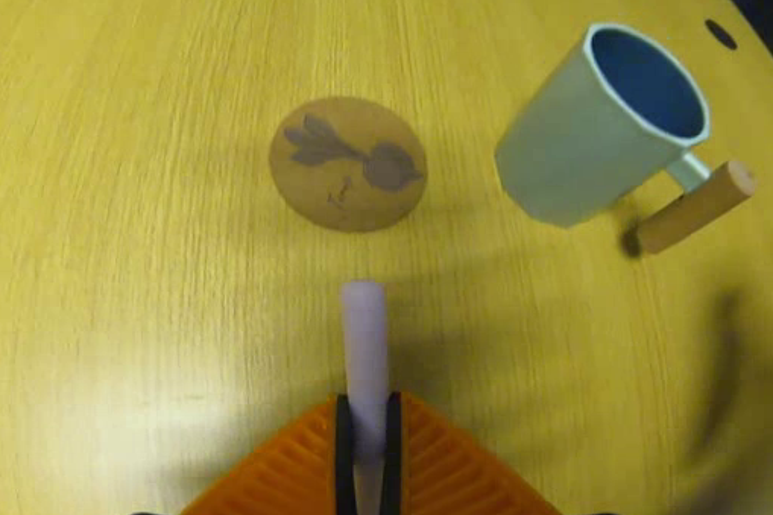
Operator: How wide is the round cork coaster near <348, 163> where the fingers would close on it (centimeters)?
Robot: 8.3 cm, roughly.
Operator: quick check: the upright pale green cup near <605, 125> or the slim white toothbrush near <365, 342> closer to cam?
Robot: Going with the slim white toothbrush.
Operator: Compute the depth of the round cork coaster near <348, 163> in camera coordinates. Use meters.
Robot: 0.250 m.
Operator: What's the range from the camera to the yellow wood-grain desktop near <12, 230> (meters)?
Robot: That's 0.191 m.
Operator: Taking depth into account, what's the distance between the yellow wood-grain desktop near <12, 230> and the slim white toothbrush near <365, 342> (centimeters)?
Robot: Best guess: 18.9 cm.
